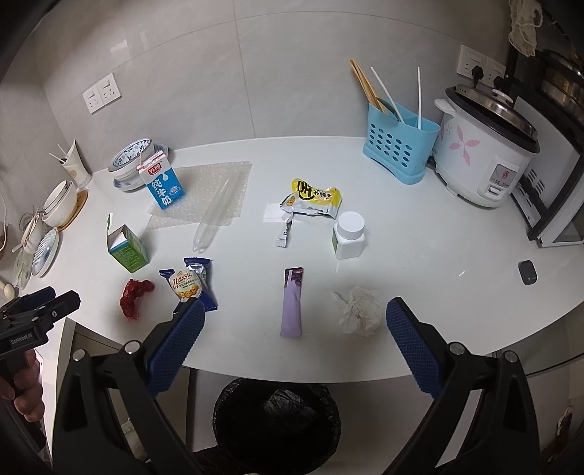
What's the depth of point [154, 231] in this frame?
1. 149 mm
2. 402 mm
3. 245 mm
2.
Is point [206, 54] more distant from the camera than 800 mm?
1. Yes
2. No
2.
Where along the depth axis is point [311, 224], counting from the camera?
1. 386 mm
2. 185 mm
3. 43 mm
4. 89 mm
1.
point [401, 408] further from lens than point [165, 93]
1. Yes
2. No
1.
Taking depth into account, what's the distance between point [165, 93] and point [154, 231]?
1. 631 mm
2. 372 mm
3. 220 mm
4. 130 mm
2.
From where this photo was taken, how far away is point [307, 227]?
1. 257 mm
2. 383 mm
2.
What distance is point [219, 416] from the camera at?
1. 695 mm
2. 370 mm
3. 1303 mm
2.
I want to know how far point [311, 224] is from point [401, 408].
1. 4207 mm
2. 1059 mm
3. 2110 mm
2.
